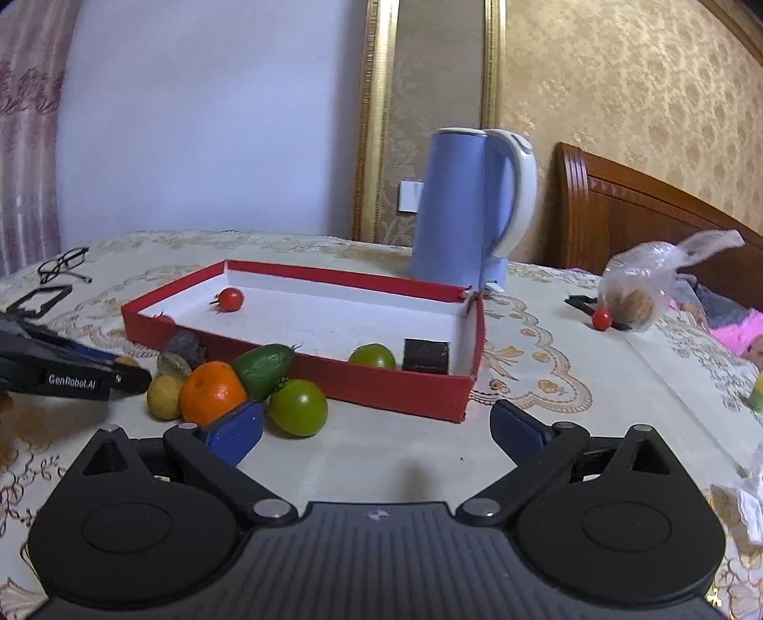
What width must the gripper clear to close on the tomato @ column 298, row 405? About 0.032 meters.
Check which of the plastic bag and the wooden headboard is farther from the camera. The wooden headboard.
How far back from the lens is the box? About 0.372 meters.
